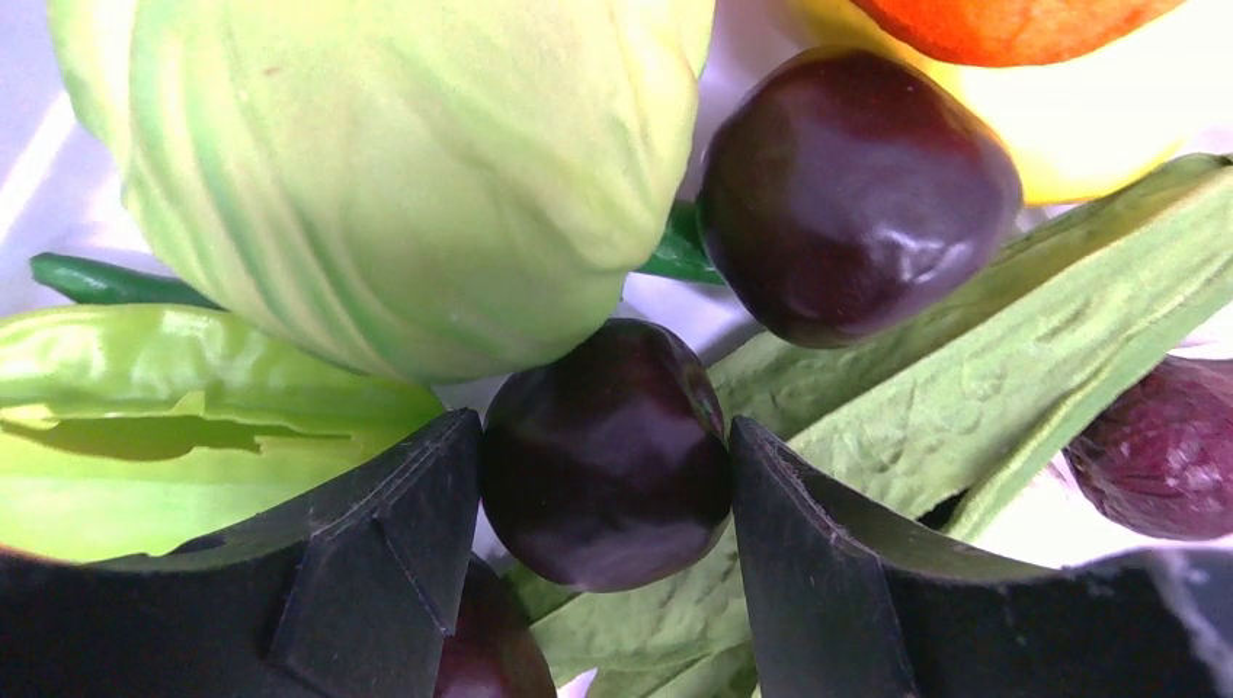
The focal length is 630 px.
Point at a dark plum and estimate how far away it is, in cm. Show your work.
Position in the image: (862, 192)
Opposite edges: (730, 285), (960, 105)
Apparent size = √((960 - 730)² + (285 - 105)²) = 292 px
True size ≈ 5.3 cm
Distance from the camera = focal length · true size / apparent size = 630 · 5.3 / 292 = 11.4 cm
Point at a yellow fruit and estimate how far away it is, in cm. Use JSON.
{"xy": [1094, 115], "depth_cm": 14.1}
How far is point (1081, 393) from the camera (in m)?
0.149
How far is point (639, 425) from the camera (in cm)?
12.1
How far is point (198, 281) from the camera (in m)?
0.096
